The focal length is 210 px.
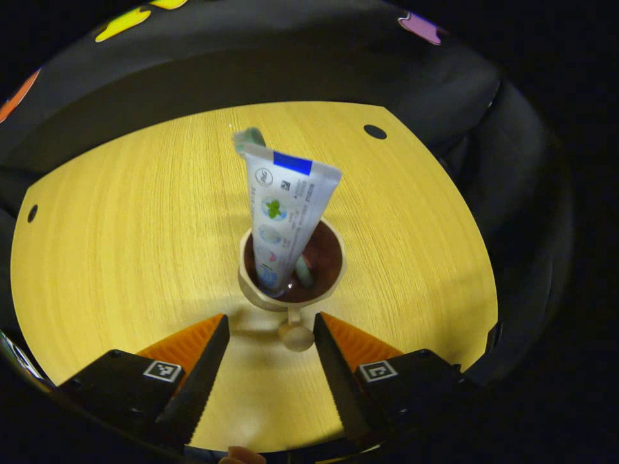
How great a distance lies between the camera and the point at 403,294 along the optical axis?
25.9 centimetres

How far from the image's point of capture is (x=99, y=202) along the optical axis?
213mm

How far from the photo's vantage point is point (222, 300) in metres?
0.205

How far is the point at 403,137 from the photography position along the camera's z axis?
424mm

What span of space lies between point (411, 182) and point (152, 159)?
1.592 feet

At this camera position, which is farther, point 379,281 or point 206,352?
point 379,281

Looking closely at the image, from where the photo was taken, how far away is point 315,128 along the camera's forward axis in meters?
0.361

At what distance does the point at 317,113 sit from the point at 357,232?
0.319 m

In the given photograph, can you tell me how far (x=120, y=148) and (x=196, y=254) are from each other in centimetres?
37.6

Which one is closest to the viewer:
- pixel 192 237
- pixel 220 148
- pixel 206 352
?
pixel 206 352

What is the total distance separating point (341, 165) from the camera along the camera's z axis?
1.084ft

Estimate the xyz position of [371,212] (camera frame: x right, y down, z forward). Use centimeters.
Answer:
(9.4, -3.3, 30.2)

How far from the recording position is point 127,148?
27.7 centimetres

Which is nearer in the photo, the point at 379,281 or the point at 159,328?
the point at 159,328

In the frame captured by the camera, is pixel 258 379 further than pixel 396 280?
No

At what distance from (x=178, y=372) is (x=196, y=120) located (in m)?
0.473

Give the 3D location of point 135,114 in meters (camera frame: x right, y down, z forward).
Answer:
(-0.407, -0.344, 0.286)

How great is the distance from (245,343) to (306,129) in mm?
406

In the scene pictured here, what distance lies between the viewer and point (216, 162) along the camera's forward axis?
0.283 meters

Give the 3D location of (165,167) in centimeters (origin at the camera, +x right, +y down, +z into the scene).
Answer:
(-23.3, -12.7, 26.6)

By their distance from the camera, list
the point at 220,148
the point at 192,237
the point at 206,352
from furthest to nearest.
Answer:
the point at 220,148 > the point at 192,237 > the point at 206,352

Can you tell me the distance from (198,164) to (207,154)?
1.01 inches

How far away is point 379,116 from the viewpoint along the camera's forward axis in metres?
0.437
